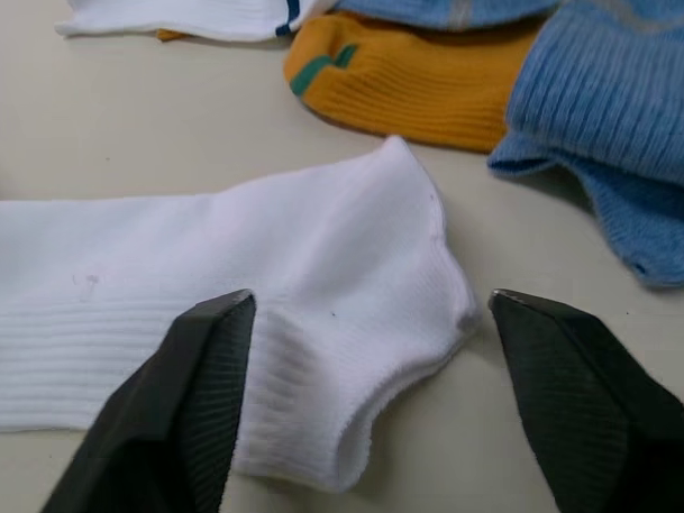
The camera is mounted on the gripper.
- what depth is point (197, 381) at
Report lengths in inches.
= 2.6
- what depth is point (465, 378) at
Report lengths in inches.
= 3.8
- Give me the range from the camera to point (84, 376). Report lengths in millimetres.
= 115
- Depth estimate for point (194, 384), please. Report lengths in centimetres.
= 6.4
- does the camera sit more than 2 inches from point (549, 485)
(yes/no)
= yes
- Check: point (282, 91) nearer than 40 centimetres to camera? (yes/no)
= yes
